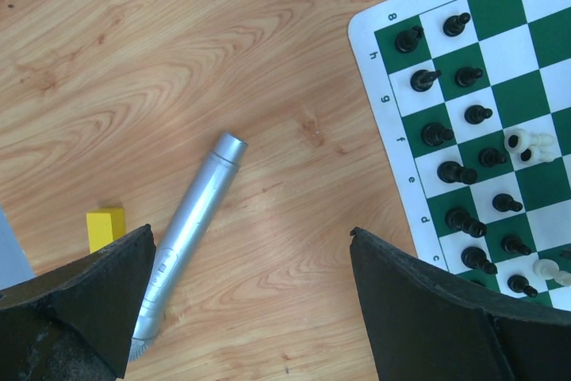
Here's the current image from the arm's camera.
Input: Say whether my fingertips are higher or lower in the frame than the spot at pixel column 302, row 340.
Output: In the frame, the fingertips appear higher than the spot at pixel column 302, row 340.
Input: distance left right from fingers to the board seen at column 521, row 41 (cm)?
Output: Just about 21.3 centimeters to the right.
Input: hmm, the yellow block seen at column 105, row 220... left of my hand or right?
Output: left
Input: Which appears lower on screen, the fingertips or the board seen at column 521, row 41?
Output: The fingertips are lower in the image.
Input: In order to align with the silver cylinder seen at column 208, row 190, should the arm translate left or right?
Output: The silver cylinder seen at column 208, row 190? left.
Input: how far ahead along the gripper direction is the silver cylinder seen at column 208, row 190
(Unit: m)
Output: 0.106 meters or so.
